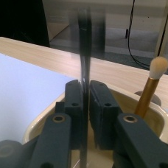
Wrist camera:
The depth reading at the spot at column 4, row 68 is 0.37 metres.
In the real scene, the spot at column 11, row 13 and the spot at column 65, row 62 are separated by 1.15 metres, point to point.
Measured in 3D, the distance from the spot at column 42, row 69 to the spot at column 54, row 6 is 1.36 metres.
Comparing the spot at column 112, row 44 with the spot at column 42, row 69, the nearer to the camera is the spot at column 42, row 69.
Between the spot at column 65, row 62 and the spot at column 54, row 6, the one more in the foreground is the spot at column 65, row 62.
